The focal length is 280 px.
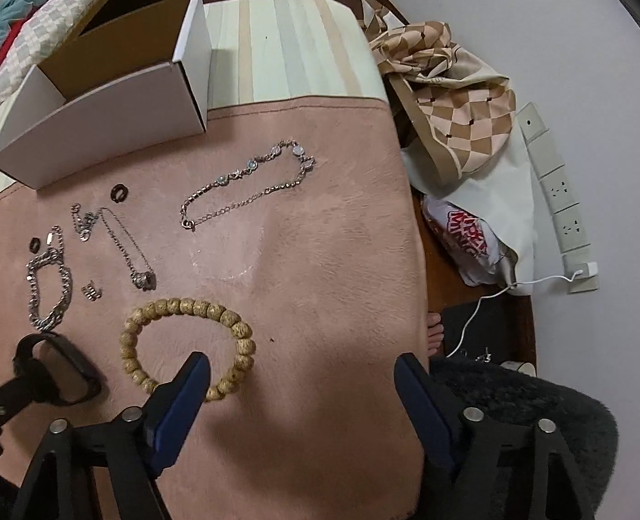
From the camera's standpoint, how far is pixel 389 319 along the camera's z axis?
161 mm

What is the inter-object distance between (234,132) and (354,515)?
0.900ft

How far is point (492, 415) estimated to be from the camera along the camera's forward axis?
6.91 inches

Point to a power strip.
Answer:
(560, 198)

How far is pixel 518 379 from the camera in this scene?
0.690 feet

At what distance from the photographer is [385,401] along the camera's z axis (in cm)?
15.0

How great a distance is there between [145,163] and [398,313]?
198mm

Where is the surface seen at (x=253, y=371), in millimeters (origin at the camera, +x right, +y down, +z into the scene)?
(-37, 62, 145)

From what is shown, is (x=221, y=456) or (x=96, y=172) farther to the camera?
(x=96, y=172)

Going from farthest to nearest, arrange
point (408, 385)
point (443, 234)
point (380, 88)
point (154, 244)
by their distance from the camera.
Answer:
point (443, 234) → point (380, 88) → point (154, 244) → point (408, 385)

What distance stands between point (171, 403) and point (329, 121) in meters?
0.192

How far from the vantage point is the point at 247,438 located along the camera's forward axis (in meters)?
0.135

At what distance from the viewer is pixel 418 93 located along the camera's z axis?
1.800 feet

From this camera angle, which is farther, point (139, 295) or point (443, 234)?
point (443, 234)

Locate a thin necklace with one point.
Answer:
[129,250]

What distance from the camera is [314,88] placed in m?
0.192

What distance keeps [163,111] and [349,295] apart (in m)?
0.163

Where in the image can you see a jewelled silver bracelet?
(249,189)

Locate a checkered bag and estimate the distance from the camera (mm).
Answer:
(454, 99), 510 mm

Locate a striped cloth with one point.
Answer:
[285,47]

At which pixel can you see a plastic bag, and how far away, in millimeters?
(468, 241), 482 millimeters

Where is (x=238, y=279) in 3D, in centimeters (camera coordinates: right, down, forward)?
(-4.6, 1.1, 15.5)

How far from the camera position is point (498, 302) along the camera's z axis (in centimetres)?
61.5
